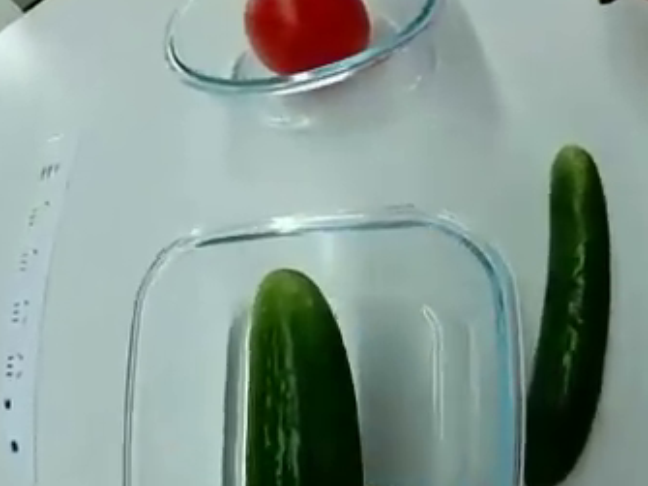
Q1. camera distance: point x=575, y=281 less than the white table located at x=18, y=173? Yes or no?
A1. Yes

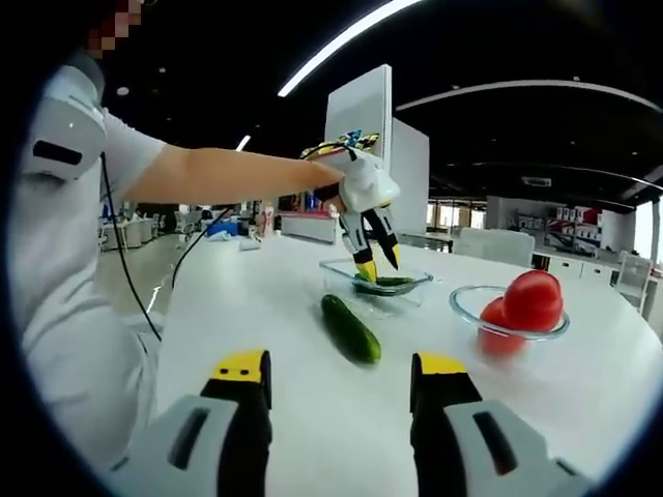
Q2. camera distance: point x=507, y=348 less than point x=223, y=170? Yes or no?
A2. Yes

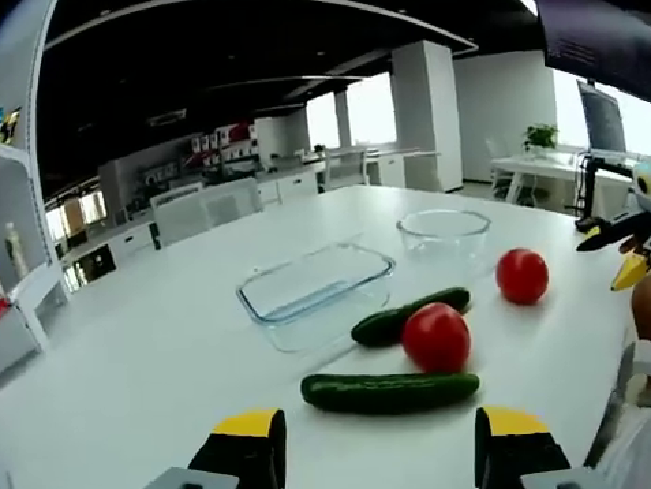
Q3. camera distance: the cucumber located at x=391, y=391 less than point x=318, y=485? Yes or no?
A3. No

